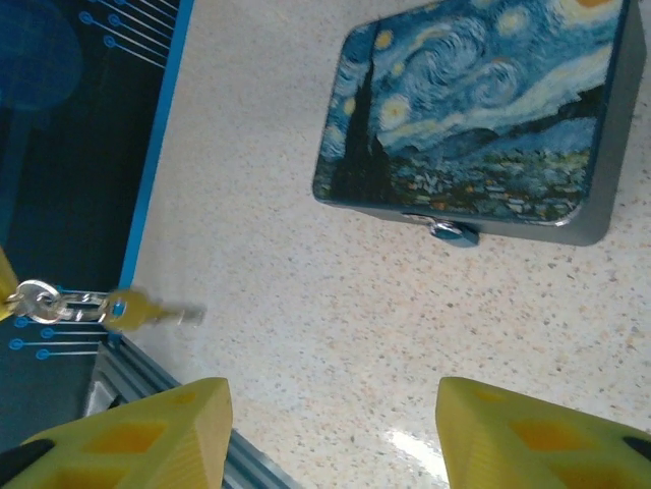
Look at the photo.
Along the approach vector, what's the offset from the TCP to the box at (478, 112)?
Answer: Roughly 151 mm.
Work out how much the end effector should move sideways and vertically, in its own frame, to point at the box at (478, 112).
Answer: 78 mm to the right, 44 mm up.
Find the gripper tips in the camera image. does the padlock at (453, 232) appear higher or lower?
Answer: Higher.
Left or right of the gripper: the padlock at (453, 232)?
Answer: Right.
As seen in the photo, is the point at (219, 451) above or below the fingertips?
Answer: Below.
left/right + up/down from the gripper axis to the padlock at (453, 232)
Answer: 80 mm to the right, 33 mm down.
